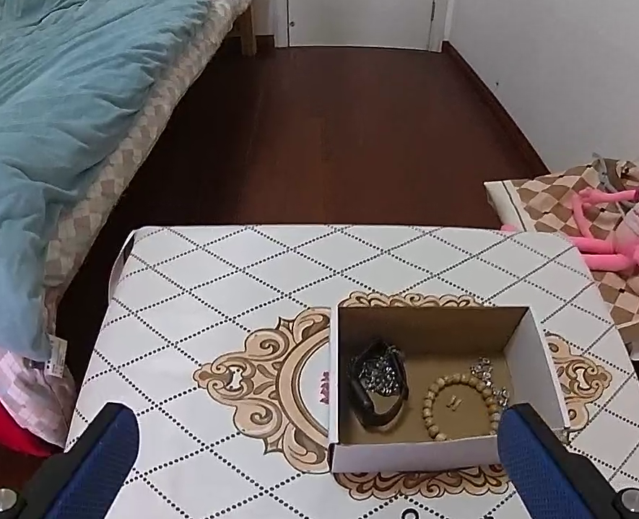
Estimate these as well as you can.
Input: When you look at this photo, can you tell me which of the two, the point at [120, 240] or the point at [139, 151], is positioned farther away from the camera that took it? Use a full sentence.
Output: Between the point at [120, 240] and the point at [139, 151], the greater distance from the camera belongs to the point at [120, 240].
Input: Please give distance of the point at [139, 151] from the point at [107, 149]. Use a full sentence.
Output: A straight line from the point at [139, 151] to the point at [107, 149] would be 10.6 cm long.
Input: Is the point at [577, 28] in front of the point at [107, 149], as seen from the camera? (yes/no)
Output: No.
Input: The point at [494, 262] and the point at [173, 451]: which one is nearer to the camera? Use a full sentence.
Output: Depth-wise, of the point at [494, 262] and the point at [173, 451], the nearer is the point at [173, 451].
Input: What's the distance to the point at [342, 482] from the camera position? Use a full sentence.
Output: The point at [342, 482] lies at roughly 32.3 cm from the camera.
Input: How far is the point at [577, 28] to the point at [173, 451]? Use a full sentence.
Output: In the real scene, the point at [577, 28] and the point at [173, 451] are separated by 140.5 cm, point to point.
